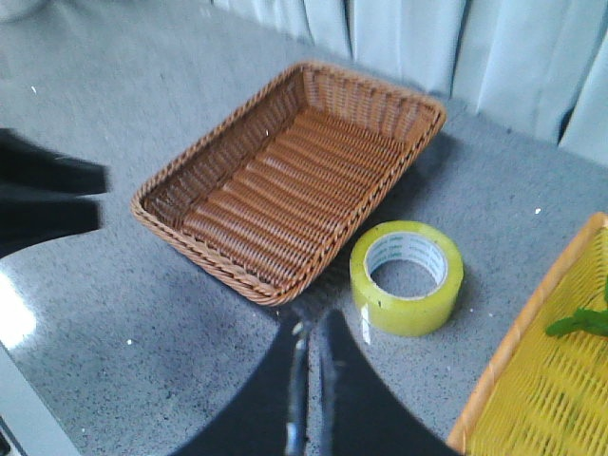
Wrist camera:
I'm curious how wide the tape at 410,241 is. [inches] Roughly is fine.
around 4 in
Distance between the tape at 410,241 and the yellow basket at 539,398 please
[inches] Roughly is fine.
around 7 in
